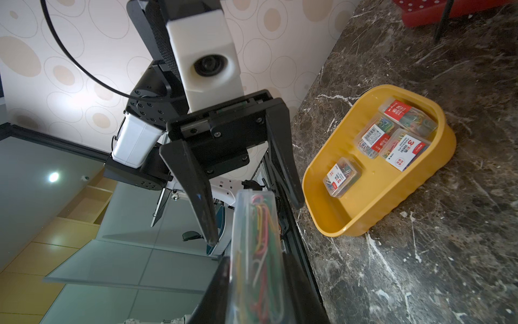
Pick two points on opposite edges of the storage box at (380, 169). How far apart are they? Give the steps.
Real size ≈ 16.5 cm
Opposite edges: (339, 123), (405, 198)
Size in the image = √((405 − 339)² + (198 − 123)²) = 100 px
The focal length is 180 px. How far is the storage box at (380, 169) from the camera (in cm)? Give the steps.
Distance from the camera = focal length × real size / size in the image = 180 × 16.5 / 100 = 29.7 cm
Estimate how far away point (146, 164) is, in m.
0.418
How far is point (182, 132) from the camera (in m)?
0.162
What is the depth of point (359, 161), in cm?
36.8
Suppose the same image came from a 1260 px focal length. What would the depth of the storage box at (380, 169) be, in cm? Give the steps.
Distance from the camera = focal length × real size / size in the image = 1260 × 16.5 / 100 = 207.9 cm
